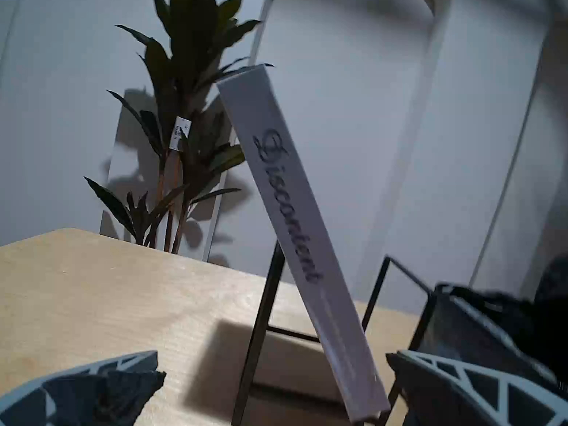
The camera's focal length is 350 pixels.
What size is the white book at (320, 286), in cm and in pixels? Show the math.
Real size ≈ 23.5 cm
Opposite edges: (239, 73), (369, 416)
Apparent size = √((369 − 239)² + (416 − 73)²) = 367 px
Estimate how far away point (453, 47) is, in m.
1.453
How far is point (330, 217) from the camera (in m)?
1.800
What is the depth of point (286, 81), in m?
1.644
